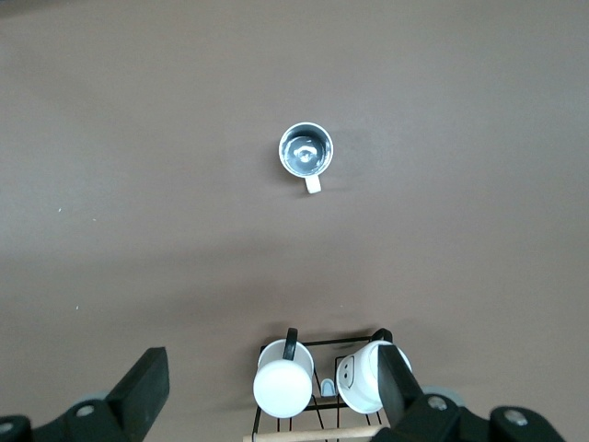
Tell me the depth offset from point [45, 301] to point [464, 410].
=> -550 millimetres.
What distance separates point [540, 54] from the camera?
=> 601 millimetres.
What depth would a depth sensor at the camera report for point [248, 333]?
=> 657 millimetres.
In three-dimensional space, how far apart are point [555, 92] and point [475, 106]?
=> 138 millimetres.
